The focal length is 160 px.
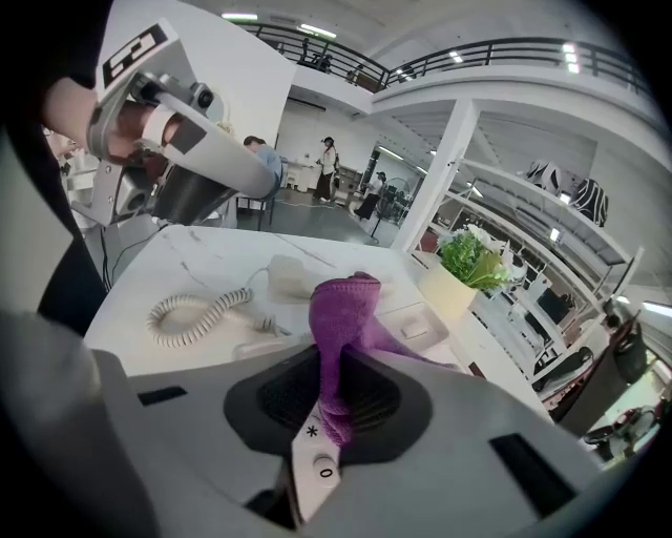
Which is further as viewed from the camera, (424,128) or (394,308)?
(424,128)

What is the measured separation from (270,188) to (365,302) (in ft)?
0.347

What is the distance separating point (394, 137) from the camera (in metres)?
3.663

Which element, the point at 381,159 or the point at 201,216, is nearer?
the point at 201,216

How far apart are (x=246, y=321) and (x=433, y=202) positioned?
2.134 metres

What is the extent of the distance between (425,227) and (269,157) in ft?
6.557

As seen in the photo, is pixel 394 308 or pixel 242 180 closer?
pixel 242 180

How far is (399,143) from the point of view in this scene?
3773 millimetres

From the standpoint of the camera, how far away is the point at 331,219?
10.909 ft

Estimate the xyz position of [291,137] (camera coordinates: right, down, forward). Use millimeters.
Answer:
(-1082, -3259, 3289)

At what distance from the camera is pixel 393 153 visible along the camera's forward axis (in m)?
3.951

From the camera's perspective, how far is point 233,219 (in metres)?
1.571

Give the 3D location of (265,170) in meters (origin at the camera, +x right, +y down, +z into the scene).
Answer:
(-0.046, -0.064, 0.092)

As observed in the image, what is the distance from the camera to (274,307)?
190 millimetres

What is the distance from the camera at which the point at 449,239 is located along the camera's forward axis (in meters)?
0.319

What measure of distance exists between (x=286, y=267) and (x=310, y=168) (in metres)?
4.576

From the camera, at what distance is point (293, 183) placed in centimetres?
400.4

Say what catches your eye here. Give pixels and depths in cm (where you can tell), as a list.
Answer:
- cloth (341, 316): 10.7 cm
- coiled cord (194, 314)
- phone (312, 463)
